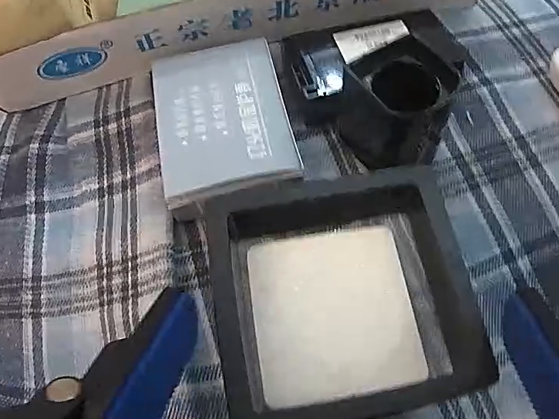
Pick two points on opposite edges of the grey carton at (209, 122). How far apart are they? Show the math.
Physical size: about 4.6 cm
Endpoints: (158, 137), (283, 103)
Size in the image = sqrt((283 - 158)^2 + (137 - 103)^2) = 130 px
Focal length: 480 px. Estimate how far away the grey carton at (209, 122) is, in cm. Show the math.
Distance from the camera = focal length * physical size / size in the image = 480 * 4.6 / 130 = 17.0 cm
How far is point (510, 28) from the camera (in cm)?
22.4
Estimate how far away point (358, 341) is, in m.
0.125
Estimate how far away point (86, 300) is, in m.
0.143
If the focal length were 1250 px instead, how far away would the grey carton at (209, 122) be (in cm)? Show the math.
Distance from the camera = focal length * physical size / size in the image = 1250 * 4.6 / 130 = 44.2 cm
